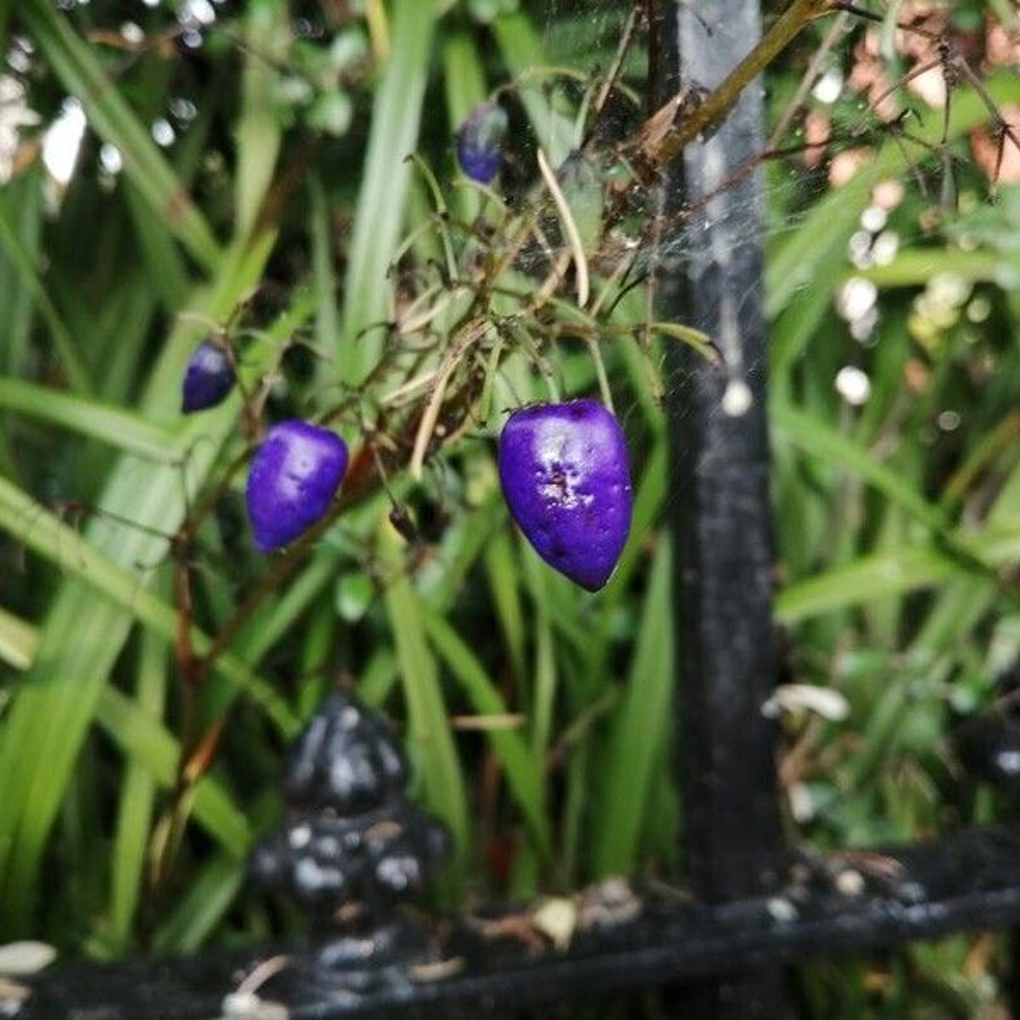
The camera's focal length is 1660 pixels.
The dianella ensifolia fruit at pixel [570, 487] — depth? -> roughly 14.0cm
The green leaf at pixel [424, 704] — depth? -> roughly 24.1cm
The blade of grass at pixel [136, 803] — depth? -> roughly 23.5cm
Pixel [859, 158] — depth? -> roughly 17.5cm
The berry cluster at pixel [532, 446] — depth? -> roughly 14.0cm
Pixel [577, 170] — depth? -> roughly 16.6cm
